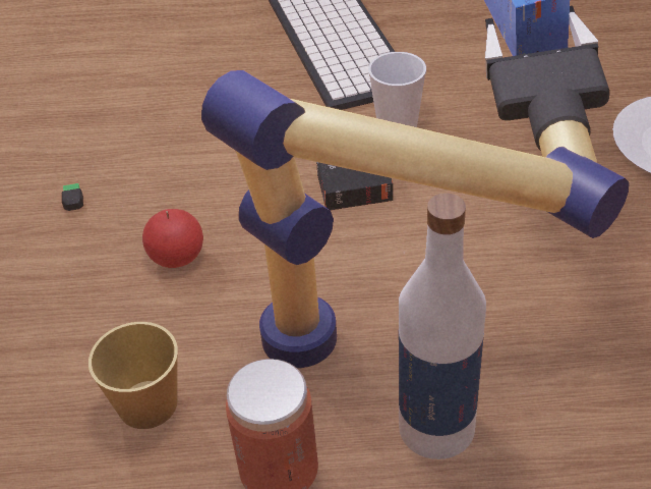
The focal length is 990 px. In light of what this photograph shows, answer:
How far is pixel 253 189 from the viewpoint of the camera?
89.2 centimetres

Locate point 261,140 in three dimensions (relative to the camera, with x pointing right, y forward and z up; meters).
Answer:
(-0.052, 0.815, 0.085)

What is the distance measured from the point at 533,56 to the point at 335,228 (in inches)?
12.70

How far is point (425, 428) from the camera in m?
0.93

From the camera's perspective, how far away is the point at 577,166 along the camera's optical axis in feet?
2.95

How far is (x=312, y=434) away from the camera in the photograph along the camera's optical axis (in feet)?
2.98

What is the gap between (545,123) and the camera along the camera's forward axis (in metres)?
0.95

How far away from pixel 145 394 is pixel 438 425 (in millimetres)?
280

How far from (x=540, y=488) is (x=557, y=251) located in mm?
318

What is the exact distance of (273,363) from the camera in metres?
0.90

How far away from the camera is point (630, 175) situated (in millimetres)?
1238

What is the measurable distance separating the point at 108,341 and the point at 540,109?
0.48 m

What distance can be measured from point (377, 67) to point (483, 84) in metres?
0.18

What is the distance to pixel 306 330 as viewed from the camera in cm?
103.5

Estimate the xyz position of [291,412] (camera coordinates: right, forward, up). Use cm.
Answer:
(-2.9, 85.7, -14.4)

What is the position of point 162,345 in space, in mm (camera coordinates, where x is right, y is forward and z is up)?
(-165, 1010, -102)

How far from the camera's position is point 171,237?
112.3 cm
